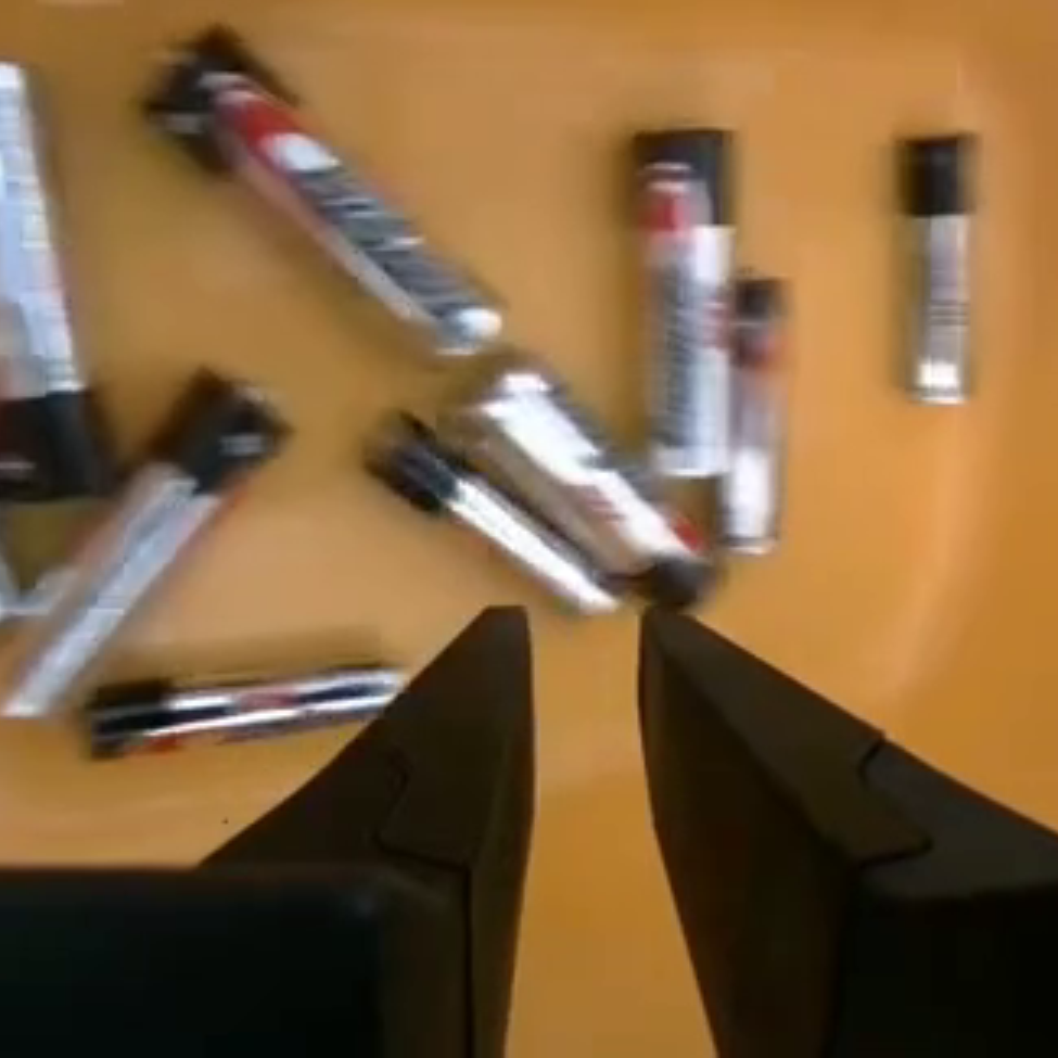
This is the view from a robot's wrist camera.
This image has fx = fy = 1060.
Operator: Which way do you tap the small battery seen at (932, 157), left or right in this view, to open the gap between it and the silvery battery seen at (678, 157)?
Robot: right
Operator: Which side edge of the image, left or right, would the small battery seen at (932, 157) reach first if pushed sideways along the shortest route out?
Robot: right
